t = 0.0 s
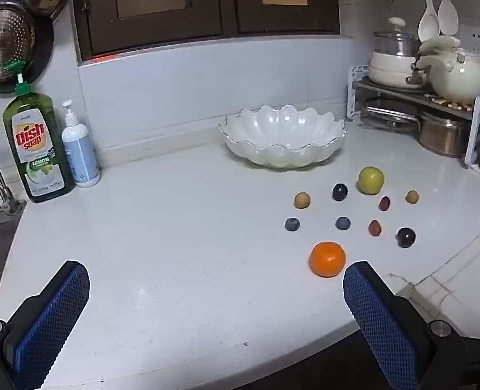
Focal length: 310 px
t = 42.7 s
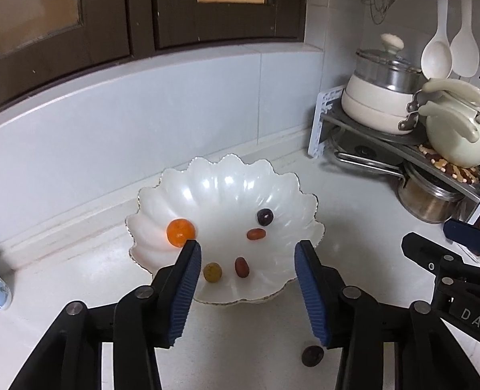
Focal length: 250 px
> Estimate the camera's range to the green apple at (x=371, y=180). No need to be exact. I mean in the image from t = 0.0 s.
51 cm
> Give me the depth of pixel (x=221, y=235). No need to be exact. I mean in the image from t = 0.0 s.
46 cm
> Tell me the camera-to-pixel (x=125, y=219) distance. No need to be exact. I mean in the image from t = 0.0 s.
50 cm
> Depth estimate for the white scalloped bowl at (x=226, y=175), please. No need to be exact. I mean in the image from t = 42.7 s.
45 cm
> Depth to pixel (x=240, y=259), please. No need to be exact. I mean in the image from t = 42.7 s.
35 cm
